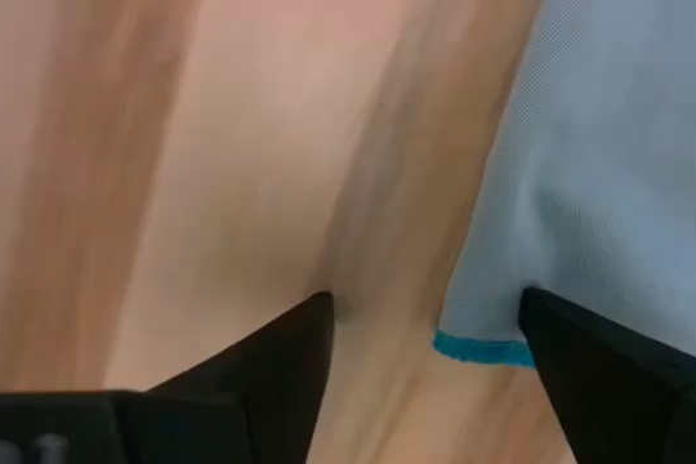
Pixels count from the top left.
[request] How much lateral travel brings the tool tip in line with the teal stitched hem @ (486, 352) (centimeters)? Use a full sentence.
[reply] The arm's lateral step to align the jaws with the teal stitched hem @ (486, 352) is 1.5 cm right.
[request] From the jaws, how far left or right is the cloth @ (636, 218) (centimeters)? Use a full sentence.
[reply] With respect to the gripper tips, the lateral displacement of the cloth @ (636, 218) is 4.9 cm right.
